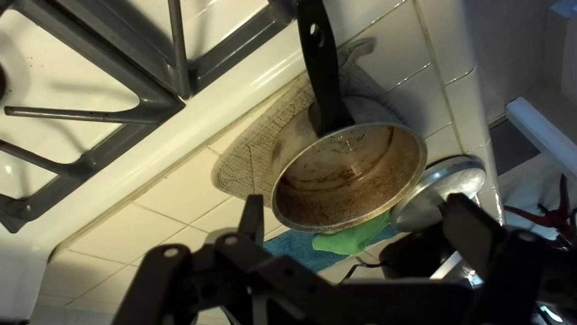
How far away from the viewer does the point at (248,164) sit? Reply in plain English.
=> The distance from the camera to the point at (248,164) is 0.356 meters.
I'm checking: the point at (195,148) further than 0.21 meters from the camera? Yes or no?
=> Yes
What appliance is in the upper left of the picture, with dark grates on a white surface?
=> A gas stove
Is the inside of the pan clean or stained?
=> The inside of the pan is stained with brown residue.
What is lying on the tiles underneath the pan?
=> A beige quilted pot holder
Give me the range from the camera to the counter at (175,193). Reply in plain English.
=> The distance between the lens and the counter at (175,193) is 0.376 meters.
